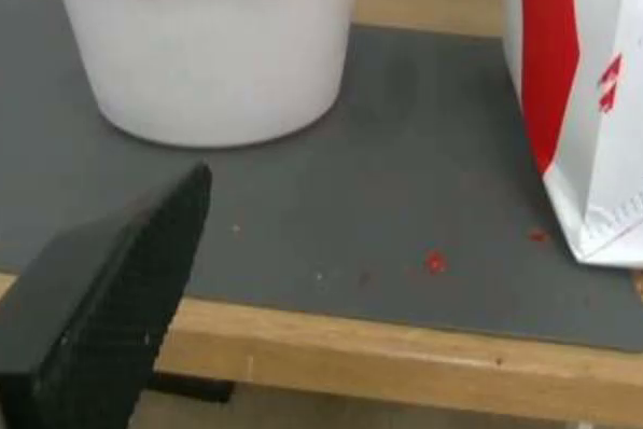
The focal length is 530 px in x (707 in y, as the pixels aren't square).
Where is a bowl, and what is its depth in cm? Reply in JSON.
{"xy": [211, 12], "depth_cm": 30.4}
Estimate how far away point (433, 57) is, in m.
0.54
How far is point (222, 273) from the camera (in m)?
0.26
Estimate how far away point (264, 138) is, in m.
0.36
